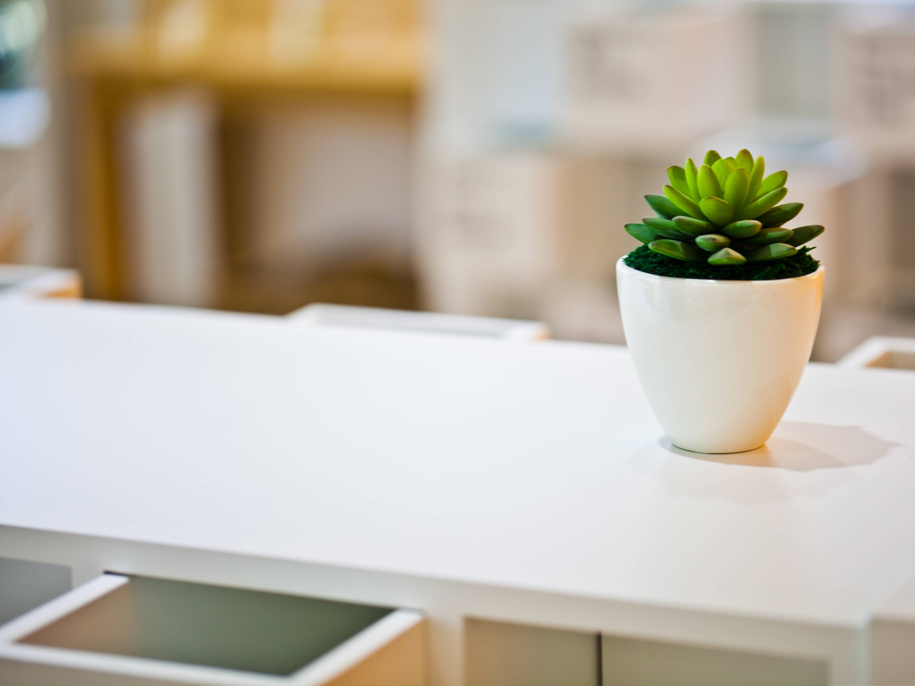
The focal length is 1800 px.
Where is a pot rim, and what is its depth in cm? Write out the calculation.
Position in the image: (721, 281)
Edges: (617, 268), (820, 277)
Size in the image = sqrt((820 - 617)^2 + (277 - 268)^2) = 203 px
True size ≈ 9.2 cm
Distance from the camera = focal length * true size / size in the image = 1800 * 9.2 / 203 = 81.6 cm
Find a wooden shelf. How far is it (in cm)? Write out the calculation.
Position in the image: (254, 61)
Edges: (70, 56), (419, 67)
Size in the image = sqrt((419 - 70)^2 + (67 - 56)^2) = 349 px
True size ≈ 52.1 cm
Distance from the camera = focal length * true size / size in the image = 1800 * 52.1 / 349 = 268.7 cm
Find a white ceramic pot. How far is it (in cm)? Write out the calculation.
Position in the image: (719, 353)
Edges: (626, 340), (805, 364)
Size in the image = sqrt((805 - 626)^2 + (364 - 340)^2) = 181 px
True size ≈ 8.2 cm
Distance from the camera = focal length * true size / size in the image = 1800 * 8.2 / 181 = 81.5 cm
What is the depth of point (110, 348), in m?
1.026
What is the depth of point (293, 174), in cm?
314.4
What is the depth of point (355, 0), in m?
2.749
